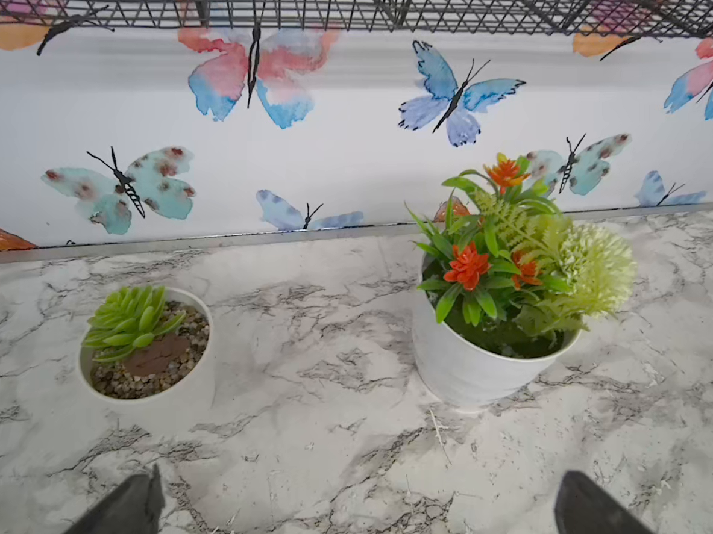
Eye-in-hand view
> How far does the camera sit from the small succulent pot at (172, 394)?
27.7 cm
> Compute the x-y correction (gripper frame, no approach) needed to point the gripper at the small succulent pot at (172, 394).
left 12.1 cm / down 11.4 cm
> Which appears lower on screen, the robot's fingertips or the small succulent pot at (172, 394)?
the robot's fingertips
